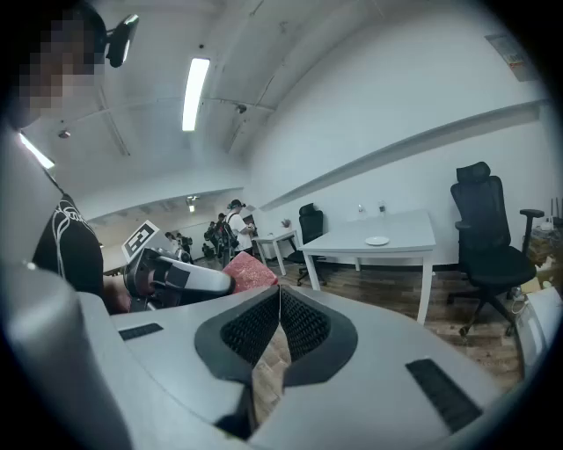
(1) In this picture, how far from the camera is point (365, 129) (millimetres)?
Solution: approx. 1133 millimetres
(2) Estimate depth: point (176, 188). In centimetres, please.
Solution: approx. 230.4 centimetres
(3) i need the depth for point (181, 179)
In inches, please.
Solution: approx. 93.8 inches
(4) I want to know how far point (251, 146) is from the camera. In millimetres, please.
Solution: approx. 2897 millimetres
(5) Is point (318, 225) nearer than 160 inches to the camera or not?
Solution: yep
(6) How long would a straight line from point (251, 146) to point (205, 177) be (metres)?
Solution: approx. 1.295 metres
